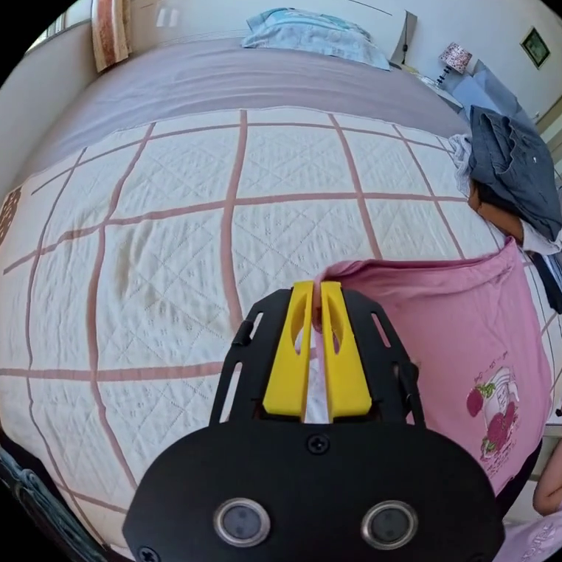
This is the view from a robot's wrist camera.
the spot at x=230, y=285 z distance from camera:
23.3 cm.
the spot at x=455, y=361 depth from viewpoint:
21.8 cm.
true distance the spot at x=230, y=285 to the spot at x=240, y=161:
21.1 cm.
